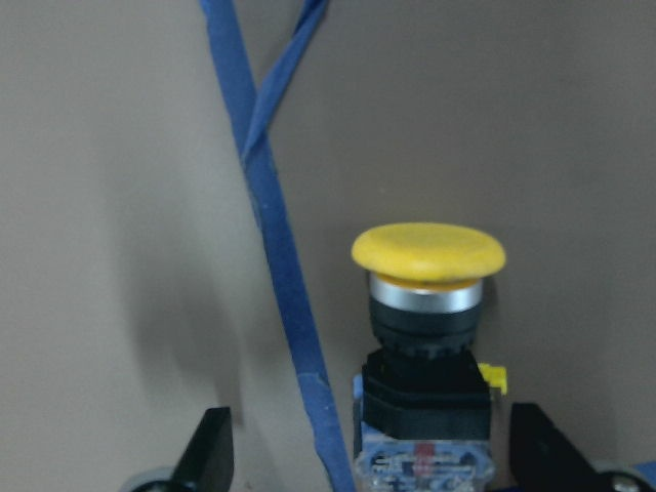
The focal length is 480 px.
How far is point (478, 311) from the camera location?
121mm

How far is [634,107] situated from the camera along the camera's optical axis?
13.5 centimetres

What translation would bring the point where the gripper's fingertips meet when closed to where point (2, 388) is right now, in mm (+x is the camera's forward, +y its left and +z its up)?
(1, 124, 9)

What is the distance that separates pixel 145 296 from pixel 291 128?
2.80 inches

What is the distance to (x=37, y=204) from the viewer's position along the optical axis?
0.148 meters

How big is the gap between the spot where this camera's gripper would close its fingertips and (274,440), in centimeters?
3.2

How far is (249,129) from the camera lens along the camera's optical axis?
0.462ft

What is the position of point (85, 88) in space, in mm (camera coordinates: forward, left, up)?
(140, 73, 47)

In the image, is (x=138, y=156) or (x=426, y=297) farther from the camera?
(x=138, y=156)

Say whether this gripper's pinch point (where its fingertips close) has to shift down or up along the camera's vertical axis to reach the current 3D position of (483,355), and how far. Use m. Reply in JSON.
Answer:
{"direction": "up", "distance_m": 0.023}

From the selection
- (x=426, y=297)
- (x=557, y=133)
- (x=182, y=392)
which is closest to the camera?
(x=426, y=297)

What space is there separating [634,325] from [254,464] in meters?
0.132

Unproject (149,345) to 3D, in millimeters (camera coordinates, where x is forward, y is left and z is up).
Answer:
(156, 60, -32)

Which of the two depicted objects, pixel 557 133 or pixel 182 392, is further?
pixel 182 392

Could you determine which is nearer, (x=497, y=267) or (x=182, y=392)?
(x=497, y=267)

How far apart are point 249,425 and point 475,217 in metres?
0.100

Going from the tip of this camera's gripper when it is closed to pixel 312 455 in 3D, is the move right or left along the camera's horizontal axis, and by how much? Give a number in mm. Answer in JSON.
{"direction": "left", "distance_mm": 19}

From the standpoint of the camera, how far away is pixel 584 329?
14.9cm

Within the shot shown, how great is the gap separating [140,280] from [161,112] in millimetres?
53

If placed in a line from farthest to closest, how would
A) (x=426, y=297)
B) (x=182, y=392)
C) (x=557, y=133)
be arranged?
(x=182, y=392) → (x=557, y=133) → (x=426, y=297)

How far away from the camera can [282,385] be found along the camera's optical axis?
157mm

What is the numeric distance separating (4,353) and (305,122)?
12.6 centimetres

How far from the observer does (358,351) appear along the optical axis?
0.504 ft

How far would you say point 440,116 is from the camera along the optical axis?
0.138m

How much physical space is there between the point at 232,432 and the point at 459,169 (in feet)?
0.347

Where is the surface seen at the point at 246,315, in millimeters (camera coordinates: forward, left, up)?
(152, 27, -22)

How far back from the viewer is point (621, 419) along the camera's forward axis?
0.507 feet
